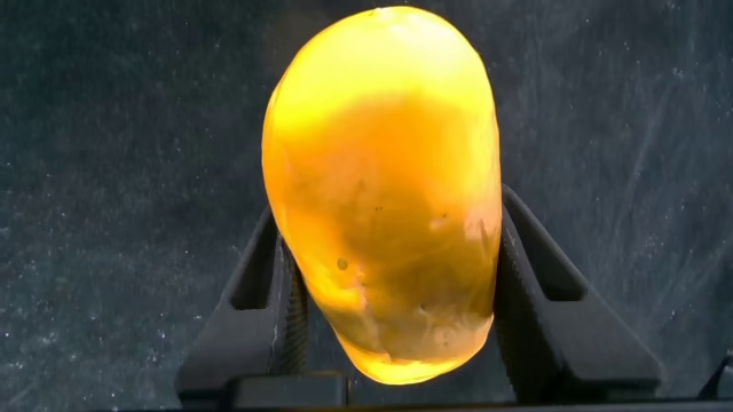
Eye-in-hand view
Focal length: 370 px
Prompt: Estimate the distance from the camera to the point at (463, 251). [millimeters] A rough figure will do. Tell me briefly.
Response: Roughly 76 millimetres from the viewpoint.

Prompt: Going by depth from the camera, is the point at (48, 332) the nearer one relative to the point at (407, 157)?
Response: No

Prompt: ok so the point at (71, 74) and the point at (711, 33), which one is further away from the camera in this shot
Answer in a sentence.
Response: I'd go with the point at (711, 33).

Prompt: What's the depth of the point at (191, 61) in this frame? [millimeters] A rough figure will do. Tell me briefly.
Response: Around 120 millimetres.

